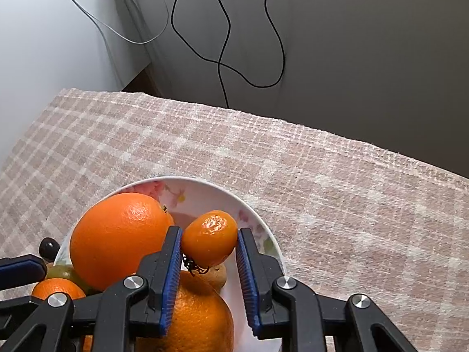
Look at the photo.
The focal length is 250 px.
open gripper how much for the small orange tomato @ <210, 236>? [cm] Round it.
~3cm
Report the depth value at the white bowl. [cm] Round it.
~18cm
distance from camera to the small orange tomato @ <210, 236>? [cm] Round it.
~11cm
